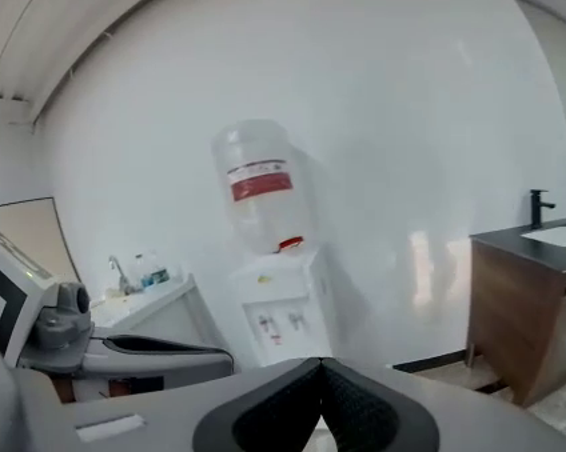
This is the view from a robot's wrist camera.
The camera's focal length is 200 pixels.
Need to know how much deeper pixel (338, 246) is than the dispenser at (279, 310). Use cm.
15.9 cm.

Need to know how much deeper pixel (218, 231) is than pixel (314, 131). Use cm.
16.6 cm.

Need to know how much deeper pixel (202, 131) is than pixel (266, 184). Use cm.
28.3 cm.

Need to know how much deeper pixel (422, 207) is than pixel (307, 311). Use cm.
9.2 cm.

